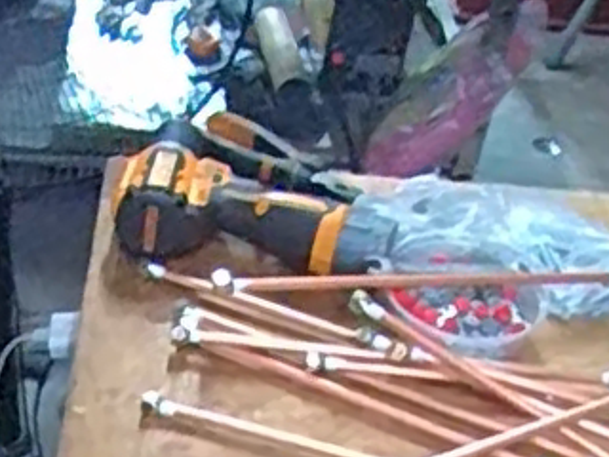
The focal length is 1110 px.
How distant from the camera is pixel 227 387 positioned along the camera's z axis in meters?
0.742

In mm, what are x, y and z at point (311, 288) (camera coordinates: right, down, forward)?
(4, 41, 755)

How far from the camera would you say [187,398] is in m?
0.737

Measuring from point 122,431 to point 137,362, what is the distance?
6.0 centimetres

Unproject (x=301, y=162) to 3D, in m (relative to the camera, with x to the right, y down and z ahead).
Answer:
(-0.003, -0.052, 0.903)

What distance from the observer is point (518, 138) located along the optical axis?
2.389 m

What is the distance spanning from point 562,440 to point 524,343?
11.5 centimetres

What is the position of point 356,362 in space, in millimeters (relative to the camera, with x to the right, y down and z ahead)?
(34, 90, 747)

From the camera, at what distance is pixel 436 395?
2.429 feet

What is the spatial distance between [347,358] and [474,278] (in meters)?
0.126

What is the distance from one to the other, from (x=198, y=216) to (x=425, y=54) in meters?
1.336

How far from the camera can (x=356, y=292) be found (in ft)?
2.451

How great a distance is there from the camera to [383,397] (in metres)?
0.741

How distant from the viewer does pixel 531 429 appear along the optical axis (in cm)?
70.0

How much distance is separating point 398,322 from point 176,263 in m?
0.176

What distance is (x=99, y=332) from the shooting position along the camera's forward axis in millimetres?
765

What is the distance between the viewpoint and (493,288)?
81.2cm
